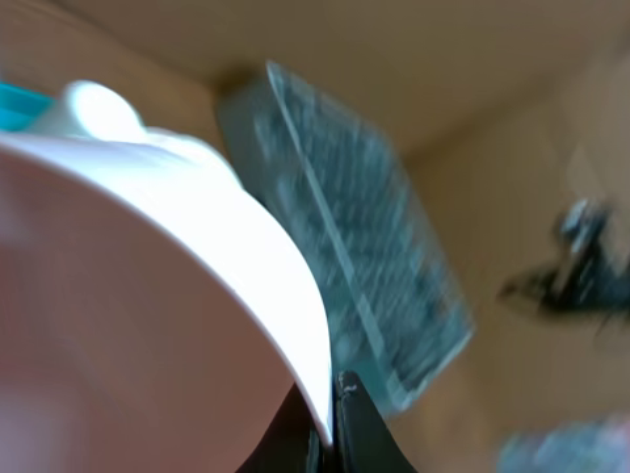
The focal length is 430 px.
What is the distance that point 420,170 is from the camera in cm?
117.7

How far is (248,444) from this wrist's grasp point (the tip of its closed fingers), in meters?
0.027

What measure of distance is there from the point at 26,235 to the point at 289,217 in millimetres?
472

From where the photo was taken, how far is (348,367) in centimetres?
51.6

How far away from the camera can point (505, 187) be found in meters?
1.067

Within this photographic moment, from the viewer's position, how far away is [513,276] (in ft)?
3.416

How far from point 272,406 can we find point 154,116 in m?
0.479

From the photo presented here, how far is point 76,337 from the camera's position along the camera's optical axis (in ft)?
0.344

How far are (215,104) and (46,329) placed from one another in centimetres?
57.9

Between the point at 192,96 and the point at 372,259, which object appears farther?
the point at 372,259

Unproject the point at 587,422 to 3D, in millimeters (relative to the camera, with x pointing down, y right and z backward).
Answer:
(426, 624, -944)

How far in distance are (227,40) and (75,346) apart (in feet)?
1.828

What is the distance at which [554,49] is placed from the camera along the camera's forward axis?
87.1 cm

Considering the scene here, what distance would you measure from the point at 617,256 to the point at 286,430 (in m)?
0.520

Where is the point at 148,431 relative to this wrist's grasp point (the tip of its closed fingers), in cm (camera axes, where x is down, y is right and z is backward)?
(1.5, -4.4, -1.2)

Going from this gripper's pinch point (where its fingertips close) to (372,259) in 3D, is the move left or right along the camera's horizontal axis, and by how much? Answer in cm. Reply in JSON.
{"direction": "right", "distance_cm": 10.3}

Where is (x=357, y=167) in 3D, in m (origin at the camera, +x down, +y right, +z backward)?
(-0.141, 0.088, -0.876)

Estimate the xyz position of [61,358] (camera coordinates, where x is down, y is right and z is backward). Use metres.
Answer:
(0.030, -0.062, -0.105)

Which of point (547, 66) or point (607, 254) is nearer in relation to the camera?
point (607, 254)

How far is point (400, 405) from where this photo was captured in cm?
49.0

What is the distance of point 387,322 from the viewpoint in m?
0.739

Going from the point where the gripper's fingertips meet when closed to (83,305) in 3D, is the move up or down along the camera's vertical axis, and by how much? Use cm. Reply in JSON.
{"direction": "up", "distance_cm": 1.8}

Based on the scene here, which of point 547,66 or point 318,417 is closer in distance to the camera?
point 318,417

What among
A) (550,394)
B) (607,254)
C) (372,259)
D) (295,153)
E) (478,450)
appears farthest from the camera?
(550,394)

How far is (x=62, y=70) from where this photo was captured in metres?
0.421

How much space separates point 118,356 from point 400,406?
0.444 metres

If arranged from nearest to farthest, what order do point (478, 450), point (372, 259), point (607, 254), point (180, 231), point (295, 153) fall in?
1. point (180, 231)
2. point (607, 254)
3. point (295, 153)
4. point (372, 259)
5. point (478, 450)
